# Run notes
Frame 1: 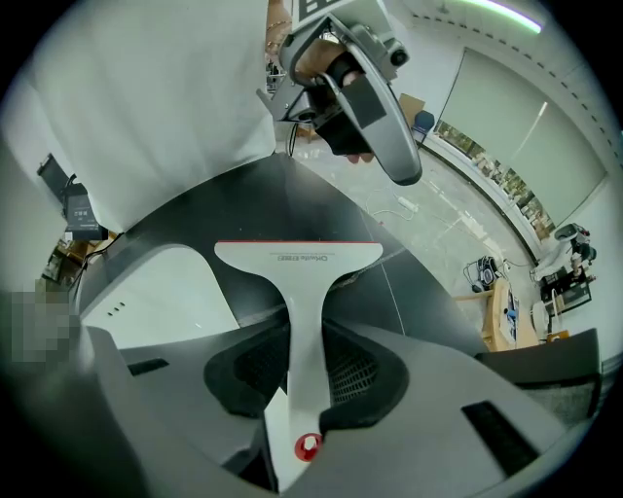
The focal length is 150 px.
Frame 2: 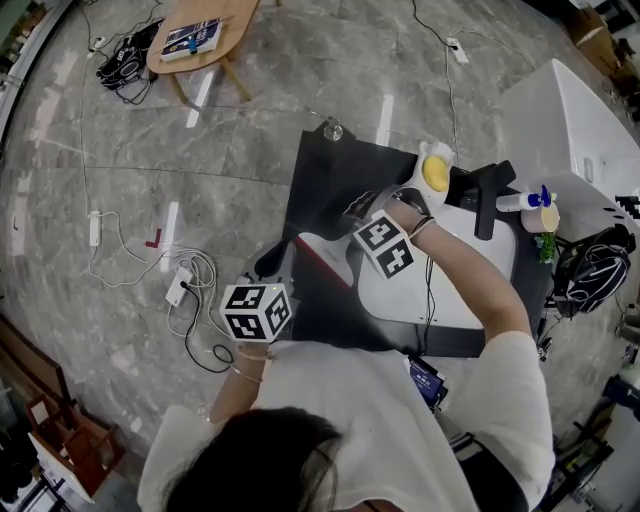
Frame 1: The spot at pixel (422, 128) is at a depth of 207.6cm.
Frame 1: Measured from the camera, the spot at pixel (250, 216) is 16.6cm away.
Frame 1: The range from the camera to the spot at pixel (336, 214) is 17.4cm.
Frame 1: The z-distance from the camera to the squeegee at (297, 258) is 10.9cm.
